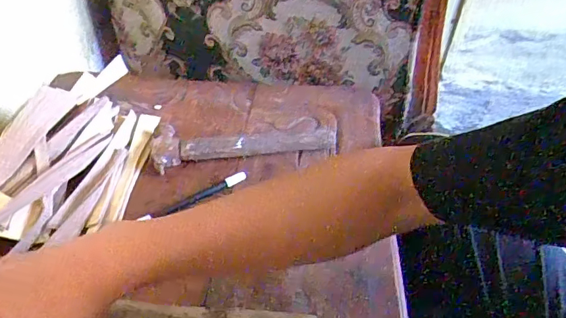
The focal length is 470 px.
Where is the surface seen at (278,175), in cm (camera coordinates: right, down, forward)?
(-0.5, 1.8, 53.0)

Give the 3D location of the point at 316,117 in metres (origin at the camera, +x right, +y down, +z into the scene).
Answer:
(0.044, -0.053, 0.612)

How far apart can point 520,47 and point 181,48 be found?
1170mm

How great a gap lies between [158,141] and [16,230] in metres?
0.175

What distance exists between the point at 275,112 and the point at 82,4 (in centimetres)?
37.7

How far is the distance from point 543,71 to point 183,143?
1.398 meters

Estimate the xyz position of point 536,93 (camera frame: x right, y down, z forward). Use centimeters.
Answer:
(84.4, -21.9, 157.6)

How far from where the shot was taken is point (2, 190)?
0.461 meters

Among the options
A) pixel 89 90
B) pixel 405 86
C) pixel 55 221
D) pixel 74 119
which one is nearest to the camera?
pixel 55 221

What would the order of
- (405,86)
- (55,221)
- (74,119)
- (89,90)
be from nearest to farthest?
(55,221) → (74,119) → (89,90) → (405,86)

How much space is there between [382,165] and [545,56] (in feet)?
4.513

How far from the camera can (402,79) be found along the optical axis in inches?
26.36

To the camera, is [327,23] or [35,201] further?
[327,23]

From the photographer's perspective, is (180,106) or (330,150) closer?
(330,150)

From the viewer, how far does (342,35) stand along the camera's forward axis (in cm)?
64.4

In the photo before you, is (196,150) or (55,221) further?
(196,150)

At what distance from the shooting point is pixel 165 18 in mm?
687

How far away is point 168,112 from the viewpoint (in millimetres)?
611

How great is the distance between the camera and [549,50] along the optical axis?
57.98 inches

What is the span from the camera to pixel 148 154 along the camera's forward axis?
538 mm

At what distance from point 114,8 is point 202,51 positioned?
0.153 meters

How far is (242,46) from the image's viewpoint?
2.259 feet

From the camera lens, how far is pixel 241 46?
0.690 meters
